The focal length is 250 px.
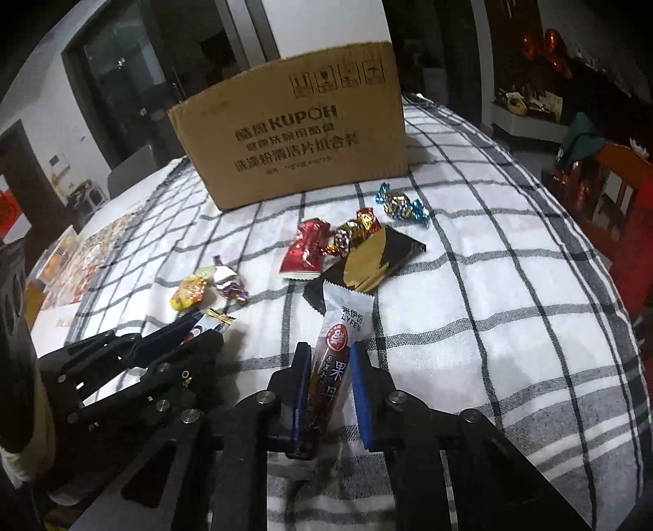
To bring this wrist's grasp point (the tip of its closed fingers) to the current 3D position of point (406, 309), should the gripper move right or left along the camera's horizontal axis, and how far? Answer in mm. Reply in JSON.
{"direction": "right", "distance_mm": 47}

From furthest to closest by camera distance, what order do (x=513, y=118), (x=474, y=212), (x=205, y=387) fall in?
(x=513, y=118) → (x=474, y=212) → (x=205, y=387)

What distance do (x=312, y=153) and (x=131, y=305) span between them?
268 millimetres

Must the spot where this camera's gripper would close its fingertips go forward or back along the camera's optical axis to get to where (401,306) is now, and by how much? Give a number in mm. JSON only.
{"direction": "forward", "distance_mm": 28}

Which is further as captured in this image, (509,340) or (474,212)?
(474,212)

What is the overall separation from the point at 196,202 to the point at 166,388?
13.09 inches

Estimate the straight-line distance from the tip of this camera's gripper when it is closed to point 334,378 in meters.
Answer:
0.020

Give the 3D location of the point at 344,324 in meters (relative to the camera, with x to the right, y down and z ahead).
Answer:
(0.007, 0.021, 0.121)

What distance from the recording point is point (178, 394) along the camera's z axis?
0.298ft

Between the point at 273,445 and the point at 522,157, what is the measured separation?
7.915ft

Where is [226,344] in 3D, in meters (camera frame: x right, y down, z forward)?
(-0.076, 0.046, 0.169)

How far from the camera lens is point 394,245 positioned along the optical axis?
17.8cm

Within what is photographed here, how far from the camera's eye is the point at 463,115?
2.238 metres

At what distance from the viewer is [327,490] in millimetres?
97

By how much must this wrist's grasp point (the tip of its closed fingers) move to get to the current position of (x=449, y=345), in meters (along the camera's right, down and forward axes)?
(0.068, 0.001, 0.003)

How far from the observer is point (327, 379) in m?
0.111

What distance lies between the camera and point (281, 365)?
0.150 m

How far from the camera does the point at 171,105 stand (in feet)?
3.661

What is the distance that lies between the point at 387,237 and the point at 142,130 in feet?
6.727

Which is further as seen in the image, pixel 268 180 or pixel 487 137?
pixel 487 137

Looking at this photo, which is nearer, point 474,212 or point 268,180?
point 474,212

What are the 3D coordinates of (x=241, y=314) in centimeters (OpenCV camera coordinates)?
(-6.7, 2.5, 18.2)

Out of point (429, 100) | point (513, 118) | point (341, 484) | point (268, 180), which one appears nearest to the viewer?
point (341, 484)

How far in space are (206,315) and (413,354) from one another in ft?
0.438

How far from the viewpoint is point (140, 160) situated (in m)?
0.679

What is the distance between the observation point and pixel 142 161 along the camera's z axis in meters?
0.681

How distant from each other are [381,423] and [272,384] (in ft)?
0.138
